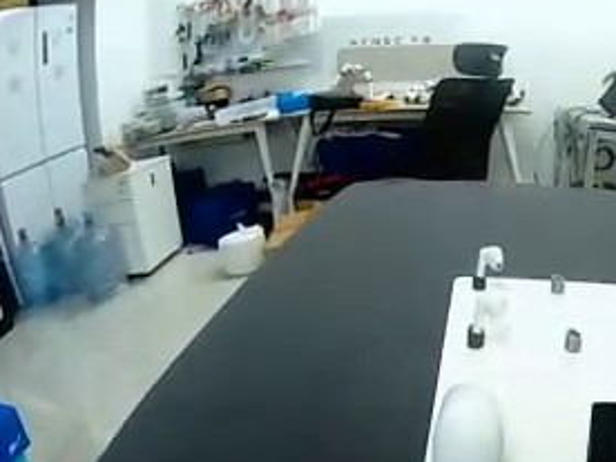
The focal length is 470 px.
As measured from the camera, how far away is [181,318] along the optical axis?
2147 millimetres

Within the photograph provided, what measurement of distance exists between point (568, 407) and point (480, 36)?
118.71 inches

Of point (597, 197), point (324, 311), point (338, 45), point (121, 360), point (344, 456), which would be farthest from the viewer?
point (338, 45)

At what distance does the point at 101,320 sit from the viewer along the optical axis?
229.9 centimetres

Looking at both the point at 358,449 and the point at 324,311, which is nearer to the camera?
the point at 358,449

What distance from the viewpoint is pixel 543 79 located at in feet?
8.675

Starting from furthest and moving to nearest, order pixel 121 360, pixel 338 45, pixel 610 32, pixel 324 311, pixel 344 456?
1. pixel 338 45
2. pixel 610 32
3. pixel 121 360
4. pixel 324 311
5. pixel 344 456

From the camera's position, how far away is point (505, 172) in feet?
9.562

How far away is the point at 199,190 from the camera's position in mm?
3190

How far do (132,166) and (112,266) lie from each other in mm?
563

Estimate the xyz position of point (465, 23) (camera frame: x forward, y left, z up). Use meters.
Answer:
(2.749, -0.882, 1.387)

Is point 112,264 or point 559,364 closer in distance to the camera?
point 559,364

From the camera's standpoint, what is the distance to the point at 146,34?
352.4 centimetres

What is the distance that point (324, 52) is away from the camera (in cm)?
313.3

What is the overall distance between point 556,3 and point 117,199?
2.839 metres

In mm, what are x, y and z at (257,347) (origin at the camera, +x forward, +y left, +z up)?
(320, 37, -77)

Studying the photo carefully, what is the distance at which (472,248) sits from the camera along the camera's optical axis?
1.419 feet

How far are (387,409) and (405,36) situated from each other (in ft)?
10.048

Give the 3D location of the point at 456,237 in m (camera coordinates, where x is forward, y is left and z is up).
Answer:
(0.467, -0.151, -0.006)

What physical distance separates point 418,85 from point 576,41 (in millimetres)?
1060

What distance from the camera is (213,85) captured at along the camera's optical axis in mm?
3460

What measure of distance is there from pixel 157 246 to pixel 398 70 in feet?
6.046

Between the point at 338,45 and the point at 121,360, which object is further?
the point at 338,45
